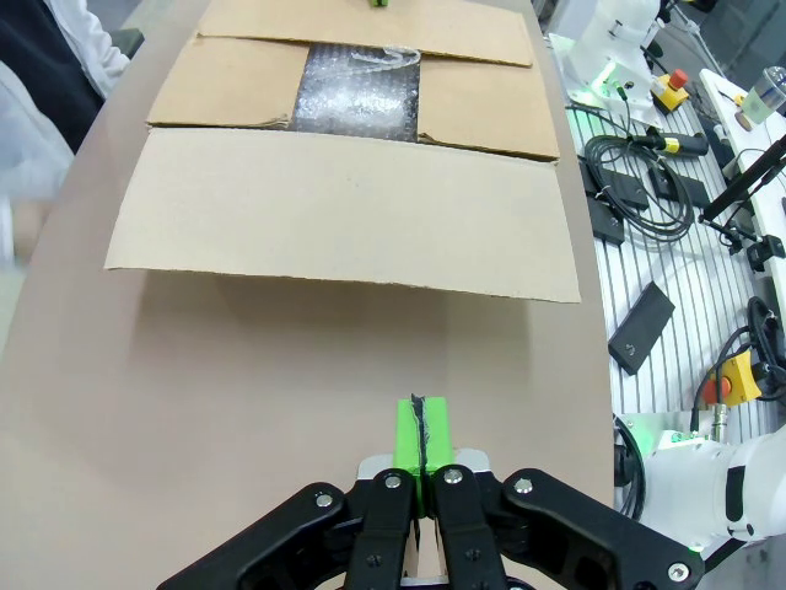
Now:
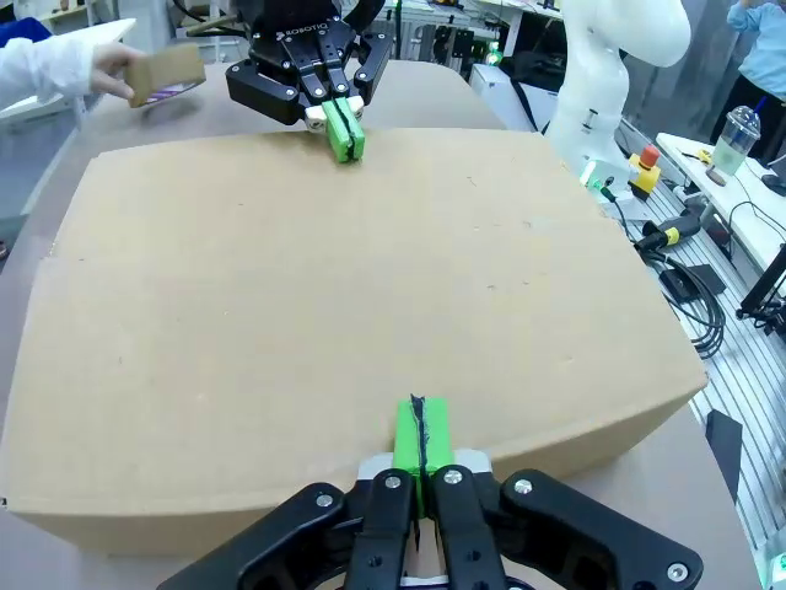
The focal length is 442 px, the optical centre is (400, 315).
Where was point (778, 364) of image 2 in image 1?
[739, 289]
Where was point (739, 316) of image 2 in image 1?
[700, 219]
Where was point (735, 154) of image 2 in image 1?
[762, 105]
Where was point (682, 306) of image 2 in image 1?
[658, 200]
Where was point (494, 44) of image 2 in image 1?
out of view
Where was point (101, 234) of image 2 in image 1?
[225, 20]
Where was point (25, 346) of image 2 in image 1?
[175, 62]
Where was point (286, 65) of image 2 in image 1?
out of view
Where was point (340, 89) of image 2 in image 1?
out of view
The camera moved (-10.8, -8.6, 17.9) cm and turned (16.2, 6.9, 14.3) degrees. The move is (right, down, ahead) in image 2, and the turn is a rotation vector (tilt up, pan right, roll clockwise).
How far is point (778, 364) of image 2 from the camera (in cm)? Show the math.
Match in image 1: (739, 289)
Lens distortion: too large to triangulate
Estimated depth ≈ 56.6 cm
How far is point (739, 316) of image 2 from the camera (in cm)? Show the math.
Match in image 1: (700, 219)
Lens distortion: too large to triangulate
Estimated depth ≈ 50.9 cm
